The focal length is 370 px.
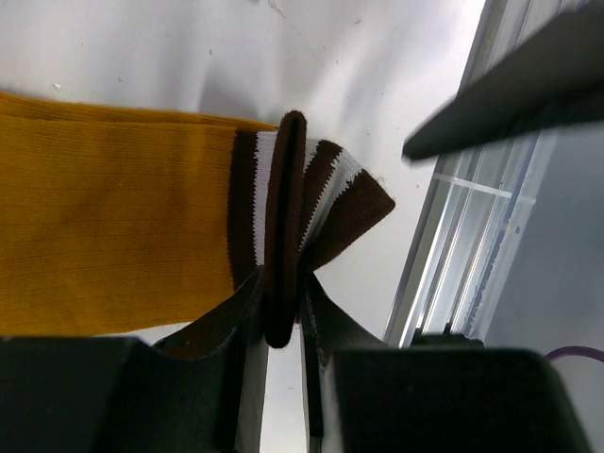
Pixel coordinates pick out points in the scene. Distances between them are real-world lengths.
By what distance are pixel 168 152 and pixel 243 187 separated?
0.101ft

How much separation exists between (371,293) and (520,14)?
7.17 inches

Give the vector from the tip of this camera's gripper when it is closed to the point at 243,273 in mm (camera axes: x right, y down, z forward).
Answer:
(-18, 1, 6)

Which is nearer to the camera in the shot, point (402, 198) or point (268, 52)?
point (268, 52)

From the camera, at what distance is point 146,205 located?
5.49 inches

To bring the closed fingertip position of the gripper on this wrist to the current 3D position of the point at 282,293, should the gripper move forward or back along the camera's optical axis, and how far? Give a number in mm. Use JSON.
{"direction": "back", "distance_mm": 38}

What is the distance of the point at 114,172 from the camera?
131 millimetres

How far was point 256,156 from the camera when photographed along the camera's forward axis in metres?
0.142

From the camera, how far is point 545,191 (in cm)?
26.9

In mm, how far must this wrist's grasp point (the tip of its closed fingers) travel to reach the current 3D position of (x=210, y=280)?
34

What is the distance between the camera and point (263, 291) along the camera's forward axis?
114 mm

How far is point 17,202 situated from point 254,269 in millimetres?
84

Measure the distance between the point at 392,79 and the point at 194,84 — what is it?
0.319 ft

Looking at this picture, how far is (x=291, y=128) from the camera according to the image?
0.111m

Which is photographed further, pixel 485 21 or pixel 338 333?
pixel 485 21

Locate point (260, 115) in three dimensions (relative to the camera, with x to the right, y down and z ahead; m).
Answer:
(-0.017, -0.048, 0.156)

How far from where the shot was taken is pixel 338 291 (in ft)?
0.669

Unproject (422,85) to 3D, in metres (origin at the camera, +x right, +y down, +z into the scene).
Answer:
(0.064, -0.075, 0.192)

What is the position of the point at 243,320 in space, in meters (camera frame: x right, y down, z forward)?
(-0.014, 0.022, 0.089)

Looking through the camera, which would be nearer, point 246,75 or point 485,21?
point 246,75

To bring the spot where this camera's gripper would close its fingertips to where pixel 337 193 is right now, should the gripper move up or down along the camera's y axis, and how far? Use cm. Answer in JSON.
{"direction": "up", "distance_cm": 3.0}

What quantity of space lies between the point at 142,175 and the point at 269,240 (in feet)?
0.196

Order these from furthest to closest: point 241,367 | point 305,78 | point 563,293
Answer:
point 563,293 > point 305,78 > point 241,367

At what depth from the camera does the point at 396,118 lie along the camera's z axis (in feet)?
0.625

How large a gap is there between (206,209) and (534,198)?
237 mm

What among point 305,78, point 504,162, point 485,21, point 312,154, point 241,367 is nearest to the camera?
point 241,367

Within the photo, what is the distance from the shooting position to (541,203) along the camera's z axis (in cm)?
27.0
